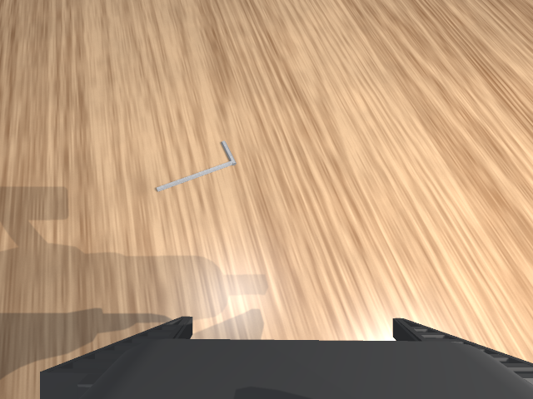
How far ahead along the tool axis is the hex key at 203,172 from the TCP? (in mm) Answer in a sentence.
The fingertips would draw level with the hex key at 203,172 after a forward move of 137 mm.
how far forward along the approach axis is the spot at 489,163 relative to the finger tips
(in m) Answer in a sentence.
In the gripper's forward direction, the gap from the tips to the spot at 489,163 measures 0.168 m.
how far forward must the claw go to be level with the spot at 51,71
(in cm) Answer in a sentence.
Along the gripper's pointing direction, the spot at 51,71 lies ahead of the fingertips by 18.8 cm.
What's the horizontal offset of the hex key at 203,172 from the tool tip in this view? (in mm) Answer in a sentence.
In the left-right direction, the hex key at 203,172 is displaced from the claw by 73 mm to the left.
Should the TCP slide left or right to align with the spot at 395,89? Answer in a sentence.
Compared with the jaws, the spot at 395,89 is off to the right.
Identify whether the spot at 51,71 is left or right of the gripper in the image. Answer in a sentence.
Compared with the jaws, the spot at 51,71 is off to the left.
